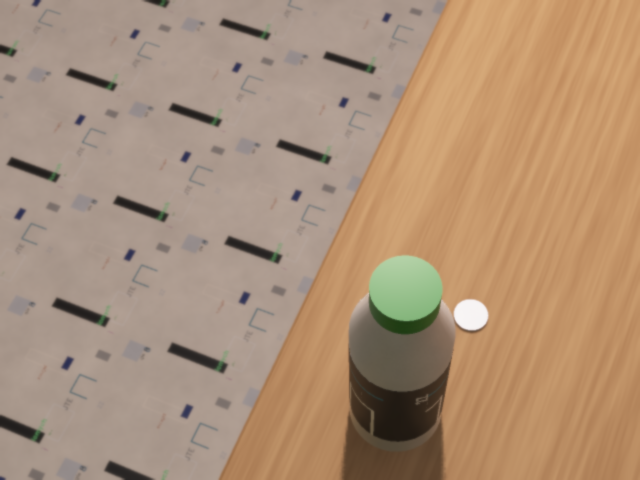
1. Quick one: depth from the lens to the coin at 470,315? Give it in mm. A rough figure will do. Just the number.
604
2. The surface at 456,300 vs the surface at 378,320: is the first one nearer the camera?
no
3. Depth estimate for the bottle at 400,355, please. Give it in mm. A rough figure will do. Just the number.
480
